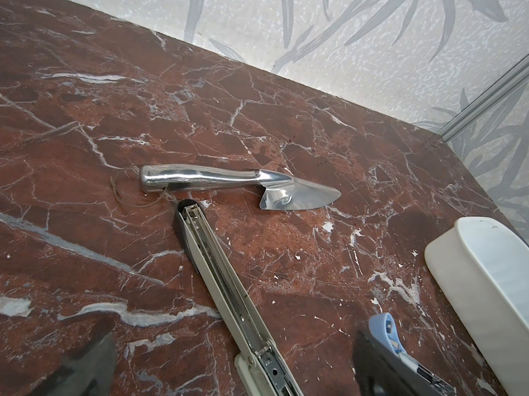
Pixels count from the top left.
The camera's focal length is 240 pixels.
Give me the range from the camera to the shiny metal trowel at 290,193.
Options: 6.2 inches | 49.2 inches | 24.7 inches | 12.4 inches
12.4 inches
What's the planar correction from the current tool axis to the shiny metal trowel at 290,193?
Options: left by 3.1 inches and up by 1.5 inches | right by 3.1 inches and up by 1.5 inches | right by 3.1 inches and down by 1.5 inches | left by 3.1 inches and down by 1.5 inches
right by 3.1 inches and down by 1.5 inches
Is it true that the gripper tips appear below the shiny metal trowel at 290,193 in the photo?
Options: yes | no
yes
